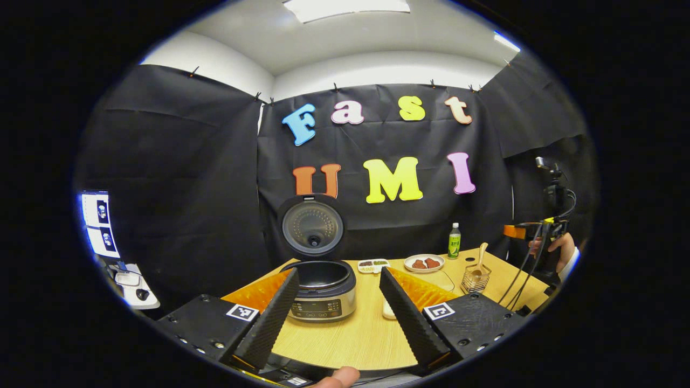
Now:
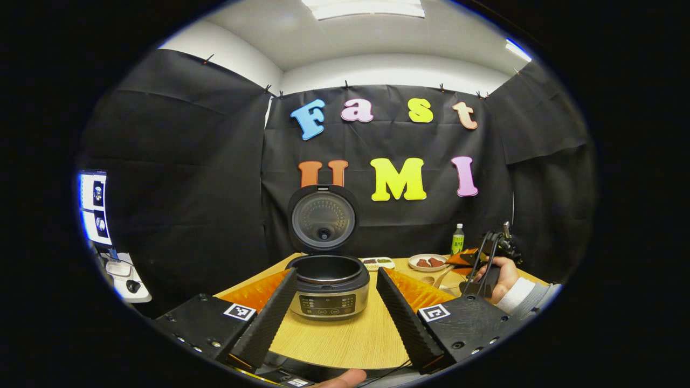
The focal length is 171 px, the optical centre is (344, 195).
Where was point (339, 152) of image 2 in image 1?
[332, 155]
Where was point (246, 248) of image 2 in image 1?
[247, 254]
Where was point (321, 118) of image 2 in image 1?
[312, 123]
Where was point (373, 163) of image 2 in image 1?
[366, 164]
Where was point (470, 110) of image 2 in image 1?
[463, 104]
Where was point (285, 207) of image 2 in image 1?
[279, 214]
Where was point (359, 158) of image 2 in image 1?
[352, 161]
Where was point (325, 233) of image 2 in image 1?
[315, 240]
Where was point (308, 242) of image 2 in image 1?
[300, 249]
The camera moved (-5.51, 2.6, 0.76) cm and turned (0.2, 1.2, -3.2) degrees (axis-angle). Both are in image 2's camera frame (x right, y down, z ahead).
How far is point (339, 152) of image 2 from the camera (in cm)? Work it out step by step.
In image 1: (332, 155)
Lens distortion: too large to triangulate
Depth by eye ≈ 109.2 cm
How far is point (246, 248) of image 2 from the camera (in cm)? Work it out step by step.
In image 1: (247, 254)
Lens distortion: too large to triangulate
Depth by eye ≈ 90.5 cm
